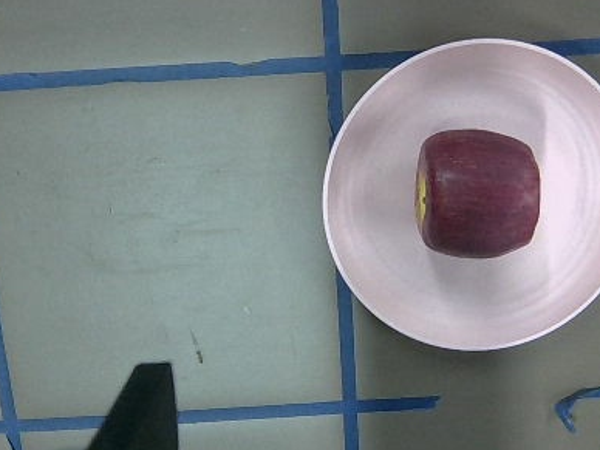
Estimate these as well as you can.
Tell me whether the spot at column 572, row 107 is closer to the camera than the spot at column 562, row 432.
Yep
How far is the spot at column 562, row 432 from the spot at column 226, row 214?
About 28.4 cm
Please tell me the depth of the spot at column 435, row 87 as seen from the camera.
About 44.7 cm
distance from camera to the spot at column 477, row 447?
About 51.8 cm
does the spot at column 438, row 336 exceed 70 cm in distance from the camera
Nope
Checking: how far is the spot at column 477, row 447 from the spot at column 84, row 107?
About 35.7 cm
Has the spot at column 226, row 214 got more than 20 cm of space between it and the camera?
Yep
